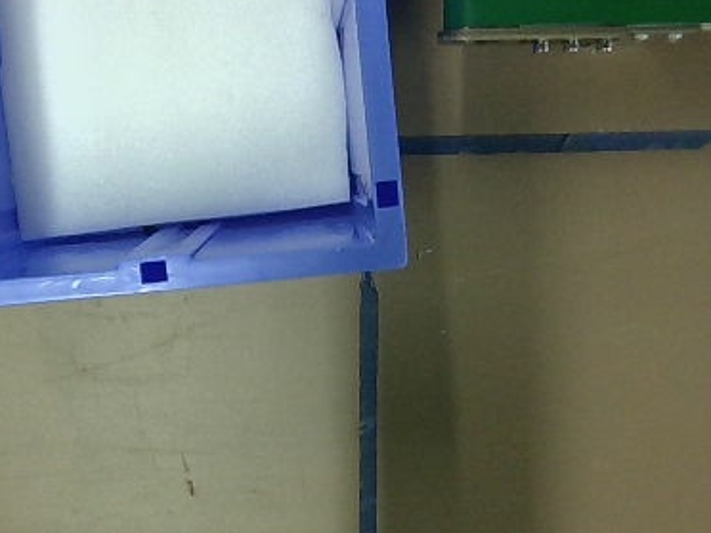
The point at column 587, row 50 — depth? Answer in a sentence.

I'd estimate 19 inches.

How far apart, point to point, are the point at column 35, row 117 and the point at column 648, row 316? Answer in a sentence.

I'd say 14 inches.

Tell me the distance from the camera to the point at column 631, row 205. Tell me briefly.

19 inches or so.

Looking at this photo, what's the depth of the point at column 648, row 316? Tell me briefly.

Roughly 20 inches.

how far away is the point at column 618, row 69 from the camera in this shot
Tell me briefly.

Estimated at 19 inches.

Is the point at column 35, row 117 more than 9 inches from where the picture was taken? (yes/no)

Yes

